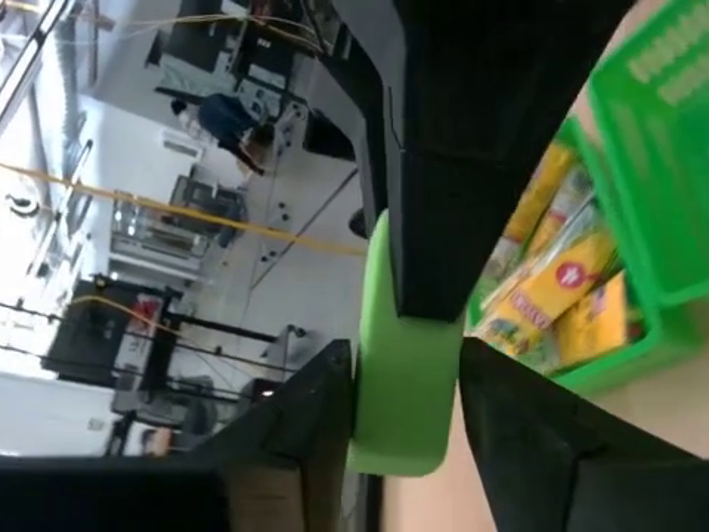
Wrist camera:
[request] Let me know whether the spot at (446,144) is farther from the camera than 20 centimeters. (yes/no)
[reply] No
[request] how much farther is the spot at (621,402) compared to the spot at (355,377)
Roughly is fine.
[reply] 16 centimeters
[request] Please compute the straight-line distance between the spot at (141,36) and the spot at (446,144). Roughly is fine.
[reply] 546 centimeters
[request] Would you say the spot at (650,345) or the spot at (141,36) is farther from the camera?
[reply] The spot at (141,36)
[request] Is the spot at (107,116) nearer to the camera than the spot at (9,259), or the other way round?
[reply] The spot at (9,259)
